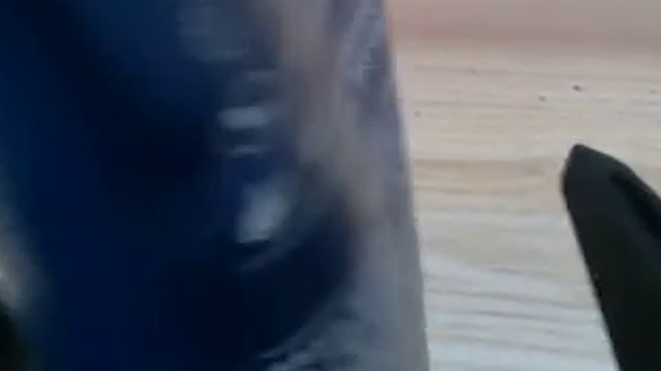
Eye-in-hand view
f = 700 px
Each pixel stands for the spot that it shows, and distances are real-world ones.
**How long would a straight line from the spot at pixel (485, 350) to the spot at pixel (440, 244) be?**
About 1.6 in

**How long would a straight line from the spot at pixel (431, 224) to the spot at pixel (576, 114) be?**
About 3.3 in

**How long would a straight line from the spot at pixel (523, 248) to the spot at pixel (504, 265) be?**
About 0.4 in

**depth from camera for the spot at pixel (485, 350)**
About 7.3 in

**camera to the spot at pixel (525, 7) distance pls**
About 13.0 in

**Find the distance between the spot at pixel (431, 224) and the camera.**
About 8.8 in

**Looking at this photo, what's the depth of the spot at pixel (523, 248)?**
About 8.4 in

